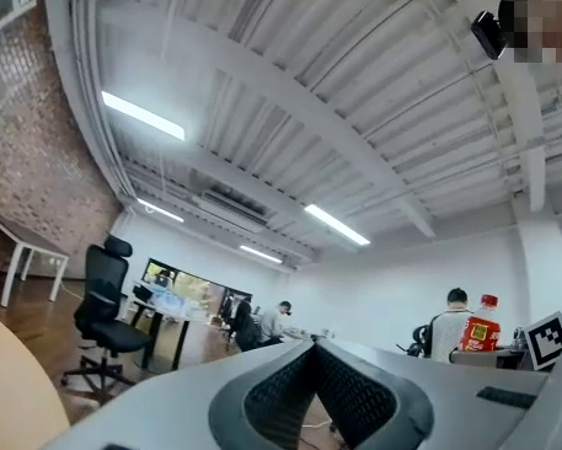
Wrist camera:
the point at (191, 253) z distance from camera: 4567mm
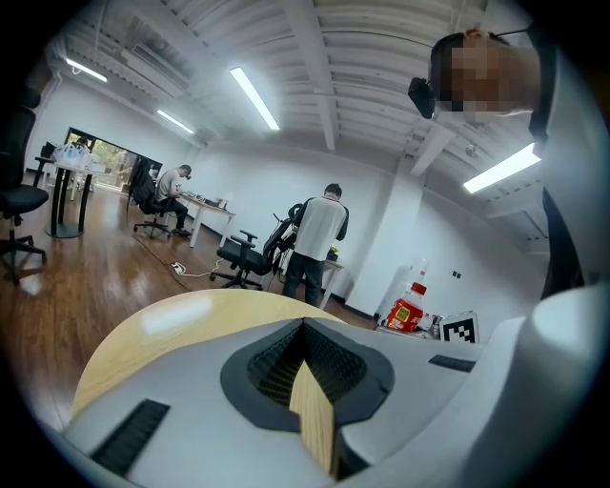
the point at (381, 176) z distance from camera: 2166mm
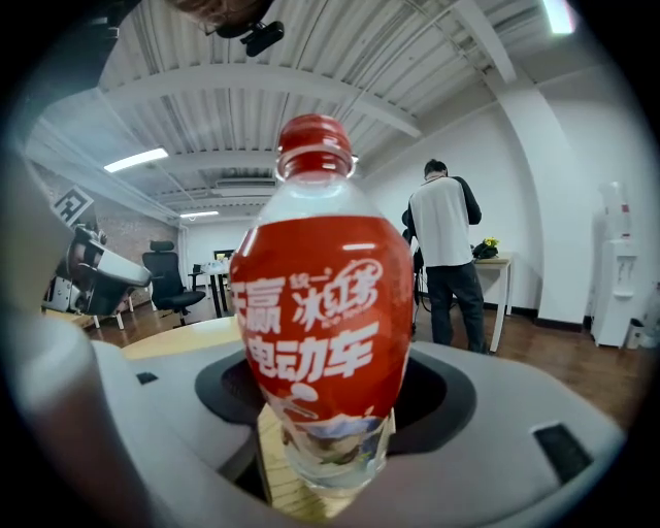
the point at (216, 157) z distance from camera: 1971mm
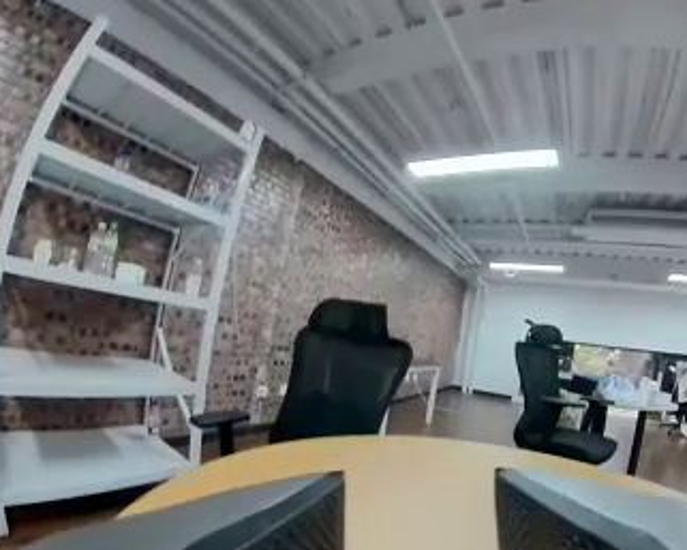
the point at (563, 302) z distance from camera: 4180mm
